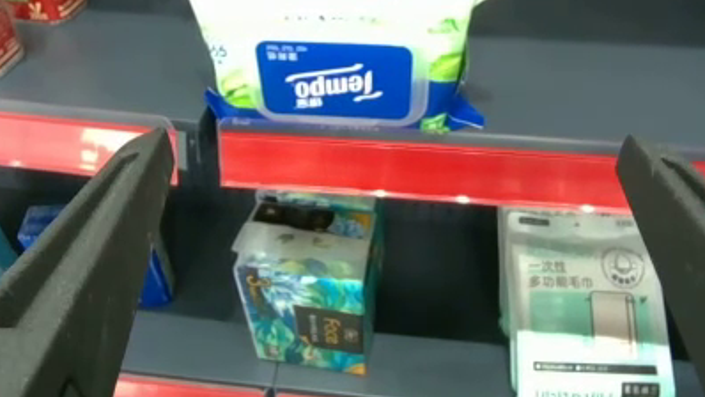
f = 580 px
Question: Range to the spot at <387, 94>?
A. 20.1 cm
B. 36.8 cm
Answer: B

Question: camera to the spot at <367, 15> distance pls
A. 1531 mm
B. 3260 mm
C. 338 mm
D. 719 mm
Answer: C

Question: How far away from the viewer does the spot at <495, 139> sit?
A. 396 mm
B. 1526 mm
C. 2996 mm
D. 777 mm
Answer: A

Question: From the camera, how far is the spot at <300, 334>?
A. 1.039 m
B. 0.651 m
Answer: B

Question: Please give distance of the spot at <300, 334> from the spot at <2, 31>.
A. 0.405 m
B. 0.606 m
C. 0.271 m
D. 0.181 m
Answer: A

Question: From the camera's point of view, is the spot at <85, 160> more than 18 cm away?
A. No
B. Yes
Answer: B

